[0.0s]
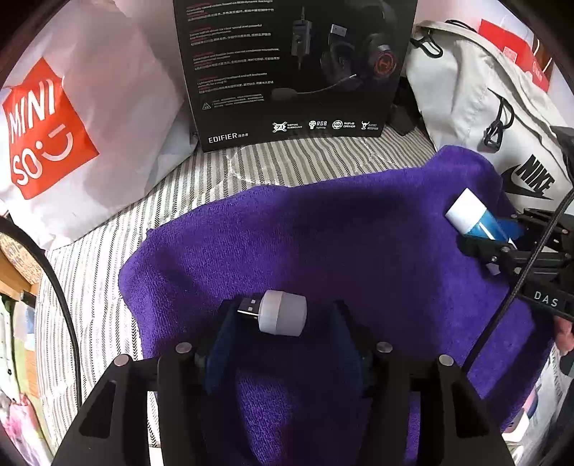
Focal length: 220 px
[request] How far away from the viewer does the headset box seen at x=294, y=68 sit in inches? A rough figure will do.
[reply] 6
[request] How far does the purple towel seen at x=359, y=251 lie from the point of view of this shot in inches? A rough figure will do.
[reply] 6
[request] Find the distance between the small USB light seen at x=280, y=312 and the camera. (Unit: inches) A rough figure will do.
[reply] 4
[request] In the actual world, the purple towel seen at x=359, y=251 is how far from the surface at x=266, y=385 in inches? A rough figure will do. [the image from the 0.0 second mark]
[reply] 4
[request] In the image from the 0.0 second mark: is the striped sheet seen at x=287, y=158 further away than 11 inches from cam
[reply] No.
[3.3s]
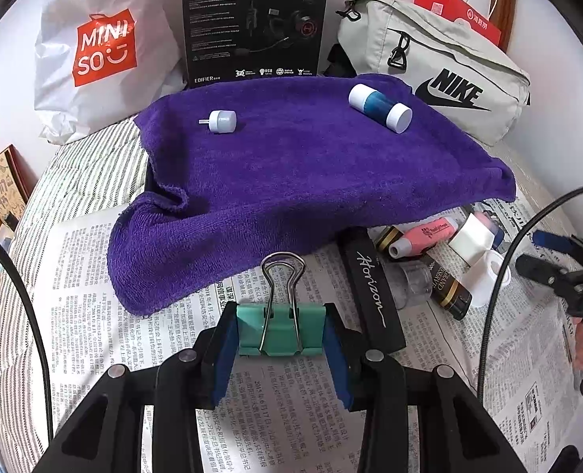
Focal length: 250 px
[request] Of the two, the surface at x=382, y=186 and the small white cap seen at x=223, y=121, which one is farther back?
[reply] small white cap seen at x=223, y=121
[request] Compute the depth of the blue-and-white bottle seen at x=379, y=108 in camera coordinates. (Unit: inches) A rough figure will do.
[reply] 10
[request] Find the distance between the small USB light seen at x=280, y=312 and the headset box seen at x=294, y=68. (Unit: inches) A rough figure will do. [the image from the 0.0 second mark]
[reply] 7
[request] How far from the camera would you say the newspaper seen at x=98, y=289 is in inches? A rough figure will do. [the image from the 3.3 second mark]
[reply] 5
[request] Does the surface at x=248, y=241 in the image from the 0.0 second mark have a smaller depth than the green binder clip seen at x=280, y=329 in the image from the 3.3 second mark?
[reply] No.
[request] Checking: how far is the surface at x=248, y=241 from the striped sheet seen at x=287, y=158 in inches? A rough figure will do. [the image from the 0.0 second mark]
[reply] 4
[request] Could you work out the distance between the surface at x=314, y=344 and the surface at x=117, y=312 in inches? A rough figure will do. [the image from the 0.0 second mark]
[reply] 6
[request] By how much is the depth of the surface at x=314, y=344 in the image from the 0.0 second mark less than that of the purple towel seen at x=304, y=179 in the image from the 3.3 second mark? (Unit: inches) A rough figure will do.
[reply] 3
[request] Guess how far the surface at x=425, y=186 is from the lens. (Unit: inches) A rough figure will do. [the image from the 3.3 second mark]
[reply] 6
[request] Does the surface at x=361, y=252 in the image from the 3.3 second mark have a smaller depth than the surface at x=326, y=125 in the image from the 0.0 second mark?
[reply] Yes.
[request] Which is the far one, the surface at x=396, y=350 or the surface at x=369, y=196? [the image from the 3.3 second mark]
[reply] surface at x=369, y=196
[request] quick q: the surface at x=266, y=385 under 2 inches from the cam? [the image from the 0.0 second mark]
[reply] No.
